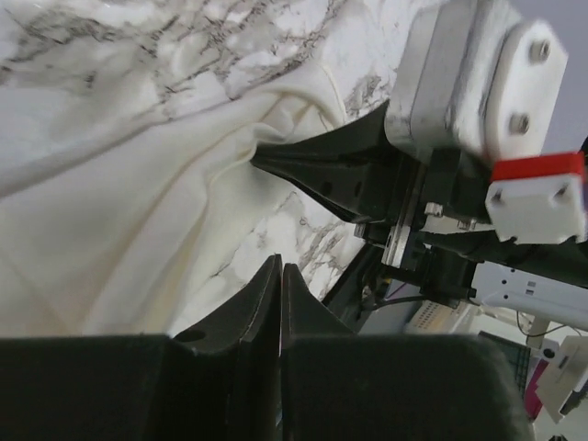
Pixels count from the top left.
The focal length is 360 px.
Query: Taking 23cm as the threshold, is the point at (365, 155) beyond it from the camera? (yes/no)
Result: no
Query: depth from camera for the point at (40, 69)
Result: 13.8cm
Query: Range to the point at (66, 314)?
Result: 16.9cm
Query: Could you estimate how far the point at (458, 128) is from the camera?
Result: 9.4cm
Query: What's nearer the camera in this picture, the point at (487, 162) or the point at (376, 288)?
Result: the point at (487, 162)
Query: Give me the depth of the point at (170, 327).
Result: 22.2cm
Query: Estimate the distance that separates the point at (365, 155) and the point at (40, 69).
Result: 13.8cm
